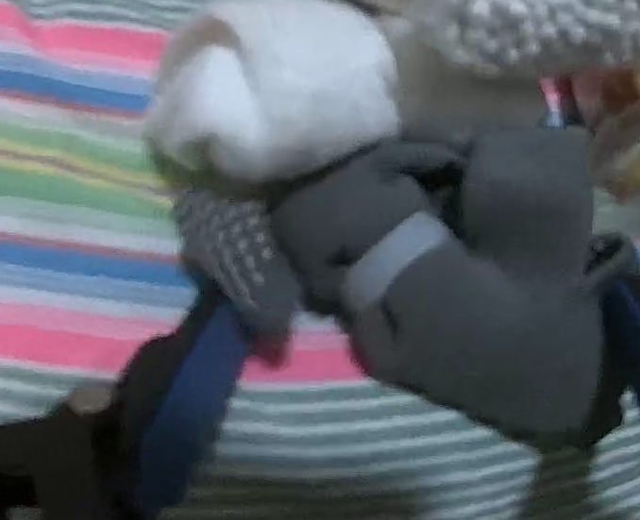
<question>Could you figure out which of the spot at (136, 127) and the spot at (500, 66) is farther away?</question>
<answer>spot at (136, 127)</answer>
<question>What's the range from the camera to the spot at (79, 298), in centimeters? Leave out the unit.</question>
<answer>11.8</answer>
<question>I'd like the distance from the camera to the spot at (348, 500). [centimeters] Leave out the unit.</question>
<answer>11.7</answer>
<question>Check whether the distance from the camera to the spot at (207, 230) is below 6 cm.</question>
<answer>no</answer>
<question>I want to know how far the spot at (304, 414) is from the camera. [centimeters] Leave out the unit.</question>
<answer>12.1</answer>
<question>Estimate depth: the spot at (140, 272). [centimeters] Leave out the unit.</question>
<answer>12.4</answer>
